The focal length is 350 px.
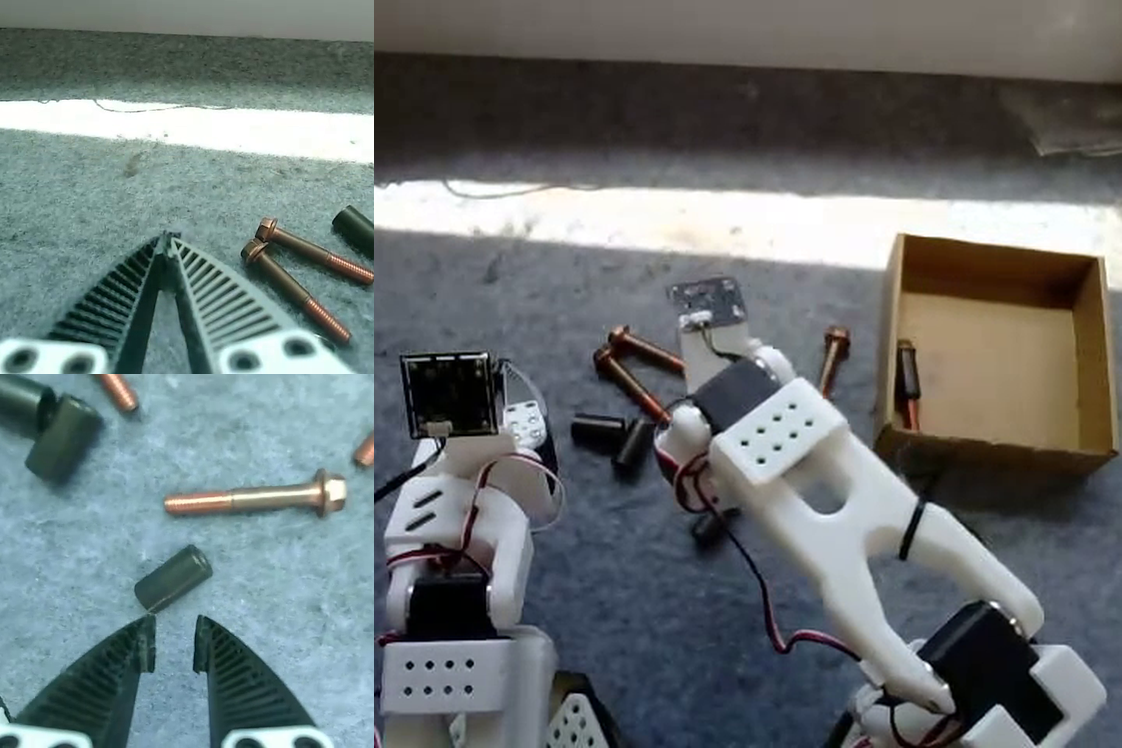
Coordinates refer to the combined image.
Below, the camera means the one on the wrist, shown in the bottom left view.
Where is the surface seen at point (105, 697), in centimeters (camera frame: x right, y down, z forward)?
(-2.0, 3.4, 8.8)

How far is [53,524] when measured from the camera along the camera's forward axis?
0.164 meters

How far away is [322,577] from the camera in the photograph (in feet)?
0.554

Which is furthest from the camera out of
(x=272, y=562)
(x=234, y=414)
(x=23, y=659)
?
(x=23, y=659)

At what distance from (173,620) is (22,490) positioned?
0.094 meters

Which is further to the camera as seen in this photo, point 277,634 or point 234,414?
point 277,634

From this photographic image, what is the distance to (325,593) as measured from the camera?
17.2 cm

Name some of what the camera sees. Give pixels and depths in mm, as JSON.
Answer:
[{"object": "black sleeve", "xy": [173, 578], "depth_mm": 157}]

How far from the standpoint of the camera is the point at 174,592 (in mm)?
161

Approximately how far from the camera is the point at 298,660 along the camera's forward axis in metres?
0.186

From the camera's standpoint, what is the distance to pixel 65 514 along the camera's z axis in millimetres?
162

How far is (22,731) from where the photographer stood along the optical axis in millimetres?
71

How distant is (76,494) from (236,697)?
113 millimetres

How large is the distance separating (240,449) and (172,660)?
0.113 meters

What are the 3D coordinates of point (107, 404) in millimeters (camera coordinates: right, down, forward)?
(-33, -64, 145)

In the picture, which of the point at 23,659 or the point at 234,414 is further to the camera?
the point at 23,659

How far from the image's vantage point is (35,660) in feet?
0.628

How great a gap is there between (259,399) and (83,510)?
0.089m
